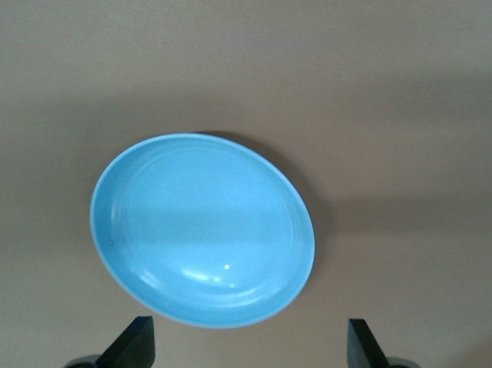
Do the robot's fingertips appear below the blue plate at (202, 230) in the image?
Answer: Yep.
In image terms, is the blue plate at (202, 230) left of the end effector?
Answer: Yep
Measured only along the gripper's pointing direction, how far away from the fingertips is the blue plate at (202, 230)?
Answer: Still 0.147 meters.
